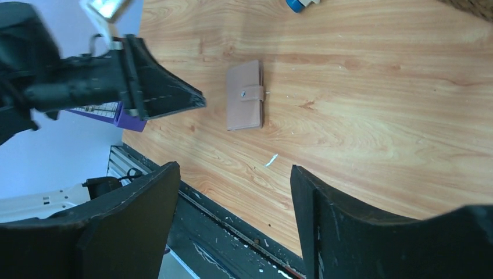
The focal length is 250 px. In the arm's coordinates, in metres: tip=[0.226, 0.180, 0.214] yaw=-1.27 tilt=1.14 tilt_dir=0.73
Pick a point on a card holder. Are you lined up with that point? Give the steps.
Card holder: pixel (243, 75)
Where the gripper would land, going straight down: (352, 164)
Offset right in the image ≈ -0.158 m
Offset up in the image ≈ 0.142 m
Image right, in the arm's axes = (cos(yaw), sin(yaw)) = (cos(-1.27), sin(-1.27)) = (0.296, -0.955)
Image up, in the arm's axes = (-sin(yaw), cos(yaw)) = (0.955, 0.296)
Move = offset right × image right + offset up × image up = -0.158 × (0.296, -0.955) + 0.142 × (0.955, 0.296) = (0.089, 0.193) m
New position = tip + move = (0.226, 0.180) + (0.089, 0.193) = (0.315, 0.373) m
Length of the move = √(0.089² + 0.193²) = 0.213 m
Lined up (within 0.02 m)? 0.213 ≥ 0.02, so no
